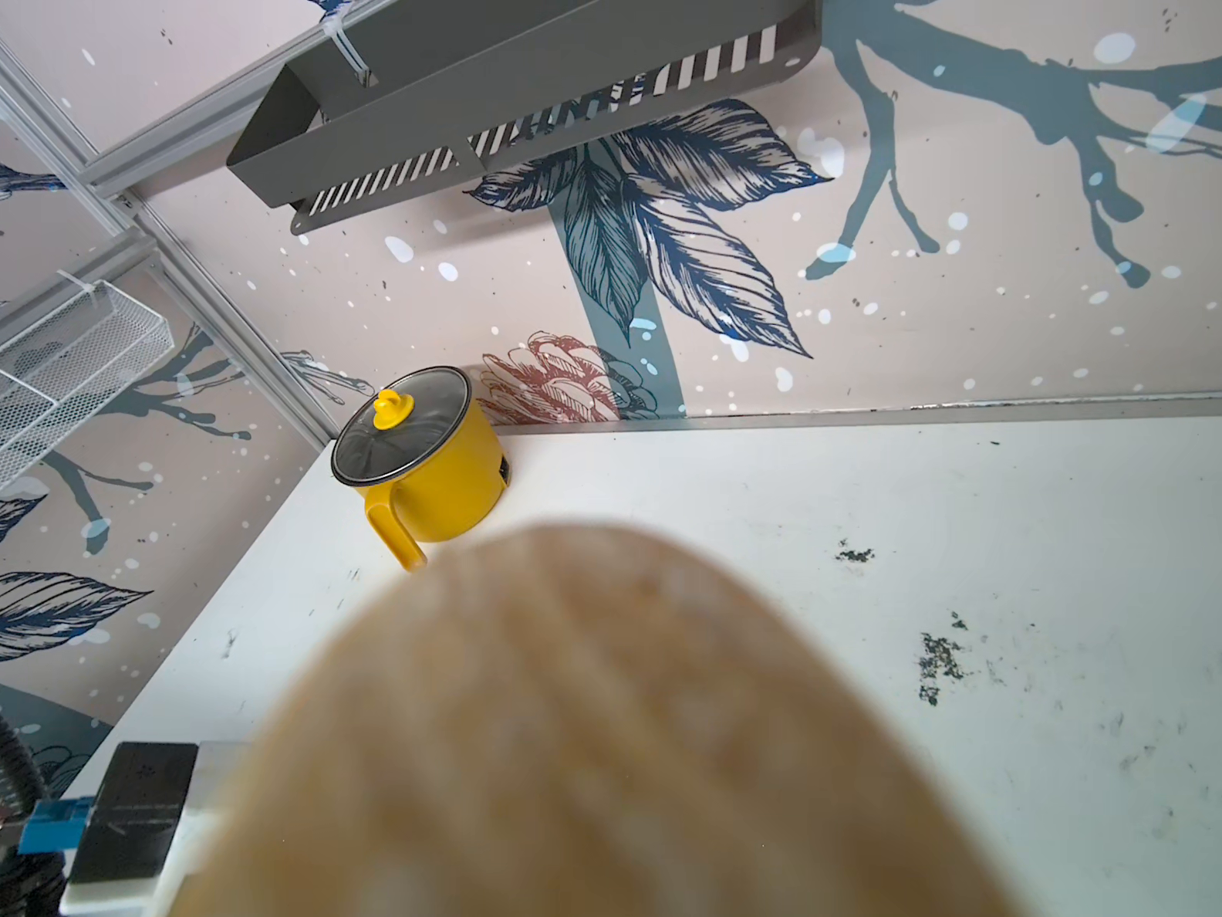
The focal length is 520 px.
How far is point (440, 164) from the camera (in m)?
0.356
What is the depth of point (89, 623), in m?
0.649
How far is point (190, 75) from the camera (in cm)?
52.1
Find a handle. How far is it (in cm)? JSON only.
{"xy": [386, 526], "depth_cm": 51.6}
